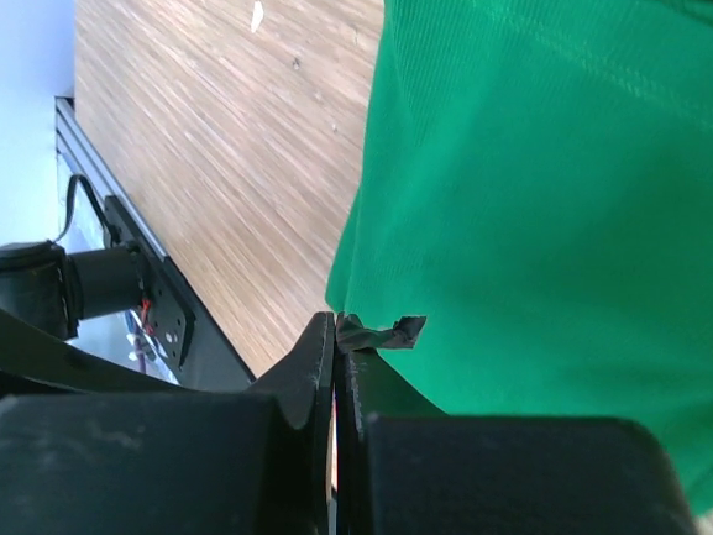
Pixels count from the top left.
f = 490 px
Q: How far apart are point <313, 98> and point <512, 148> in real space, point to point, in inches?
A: 5.3 inches.
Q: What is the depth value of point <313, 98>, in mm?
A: 252 millimeters.
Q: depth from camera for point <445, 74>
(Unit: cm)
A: 15.9 centimeters.
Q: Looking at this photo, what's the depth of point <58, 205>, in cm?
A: 70.2 centimeters.
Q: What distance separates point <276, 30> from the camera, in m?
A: 0.265 meters.
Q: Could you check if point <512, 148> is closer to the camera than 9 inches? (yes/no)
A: Yes.
